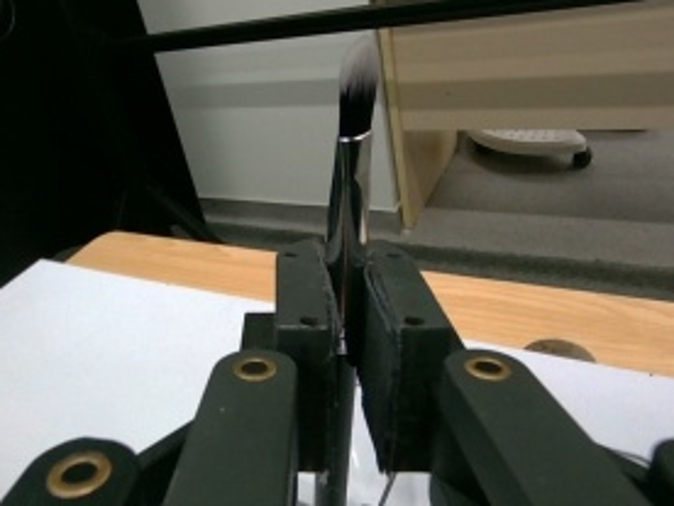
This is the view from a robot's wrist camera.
Checking: how far is the spot at pixel [667, 52] from my camera right now (feet)? 4
The spot at pixel [431, 265] is how far from the spot at pixel [631, 74] (feet)? 2
What distance separates the spot at pixel [94, 42] from the camera (feet)? 4
